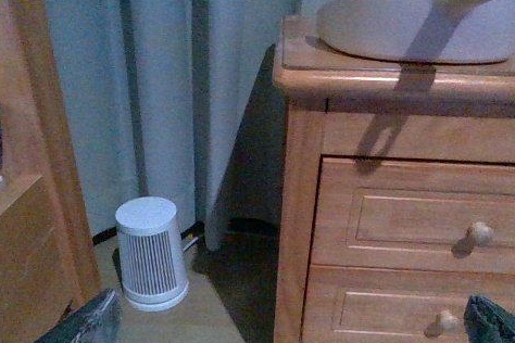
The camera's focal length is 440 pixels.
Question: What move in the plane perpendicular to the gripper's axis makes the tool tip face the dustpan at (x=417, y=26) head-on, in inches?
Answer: right by 5.4 inches, then up by 0.9 inches

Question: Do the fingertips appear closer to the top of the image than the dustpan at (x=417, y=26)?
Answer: no

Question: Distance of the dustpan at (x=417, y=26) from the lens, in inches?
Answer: 15.1 inches

